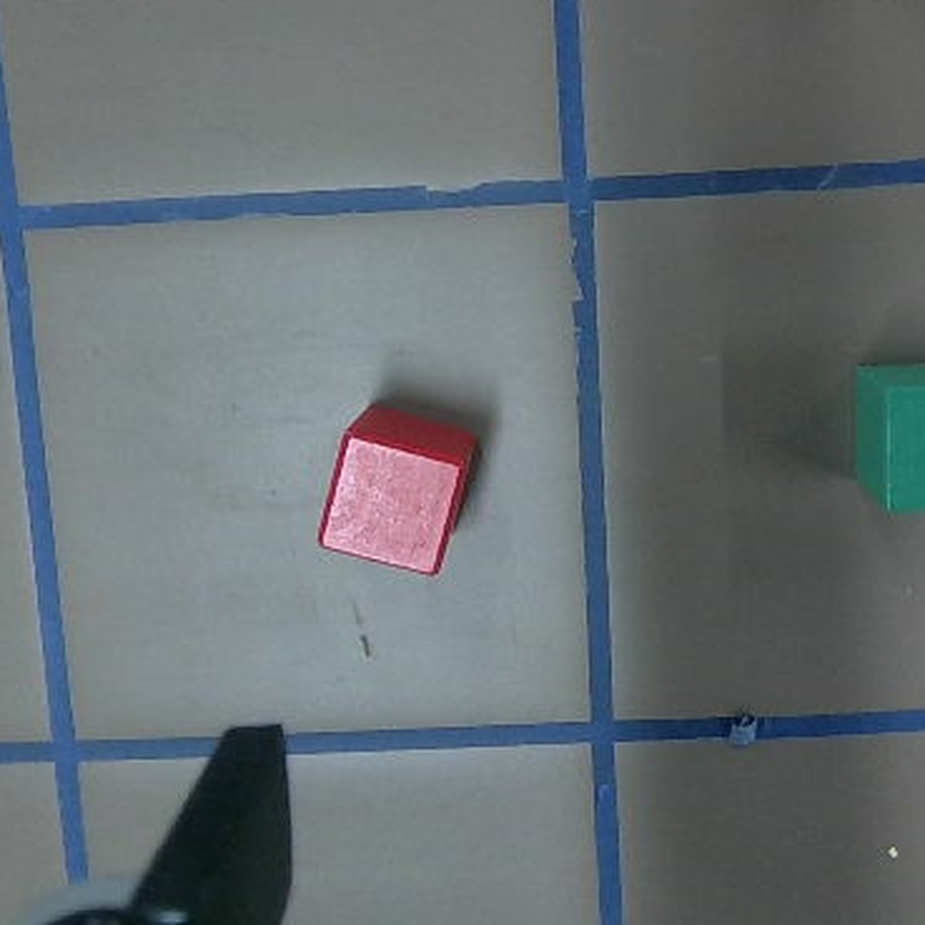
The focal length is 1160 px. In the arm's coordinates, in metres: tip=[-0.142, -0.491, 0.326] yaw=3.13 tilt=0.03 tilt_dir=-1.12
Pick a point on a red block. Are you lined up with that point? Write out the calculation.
Red block: at (399, 480)
Going straight down, the gripper lands at: (588, 392)
Offset right in the image ≈ -0.075 m
Offset up in the image ≈ -0.026 m
Image right, in the arm's axes = (cos(yaw), sin(yaw)) = (cos(3.13), sin(3.13)) = (-1.000, 0.012)
Image up, in the arm's axes = (-sin(yaw), cos(yaw)) = (-0.012, -1.000)
Move = offset right * image right + offset up * image up = -0.075 * (-1.000, 0.012) + (-0.026) * (-0.012, -1.000) = (0.075, 0.025) m
Target = tip + move = (-0.142, -0.491) + (0.075, 0.025) = (-0.067, -0.466) m
Distance to move = sqrt(0.075^2 + 0.025^2) = 0.079 m
Lined up (within 0.02 m)? 0.079 >= 0.02, so no
